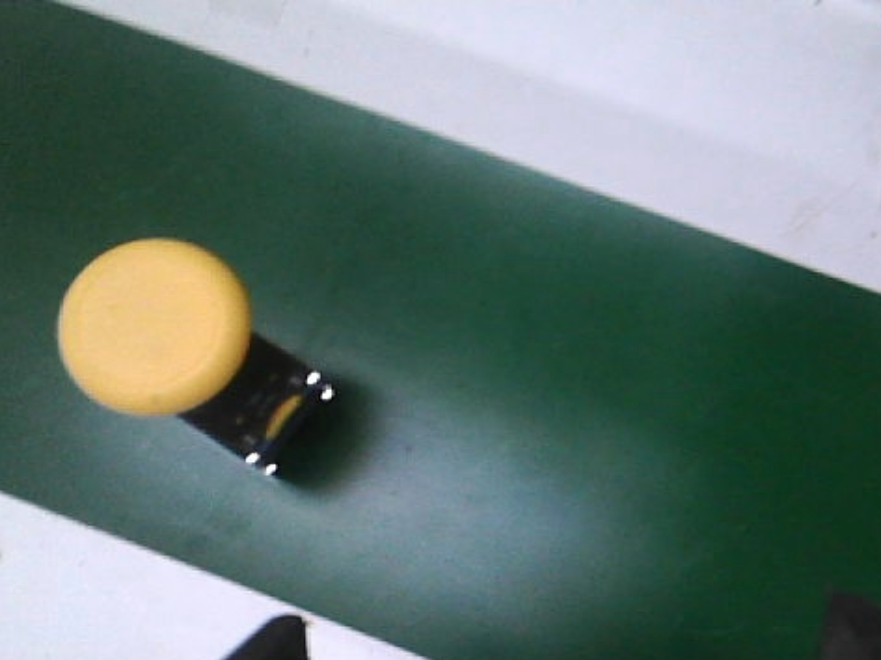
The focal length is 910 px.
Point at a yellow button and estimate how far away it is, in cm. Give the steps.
Position in the image: (157, 316)
Opposite edges: (58, 327), (250, 327)
Size in pixels = 250 - 58 = 192 px
Real size ≈ 3.6 cm
Depth = focal length × real size / size in pixels = 910 × 3.6 / 192 = 17.1 cm
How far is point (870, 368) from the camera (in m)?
0.269
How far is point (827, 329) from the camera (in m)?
0.272
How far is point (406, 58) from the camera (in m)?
0.364
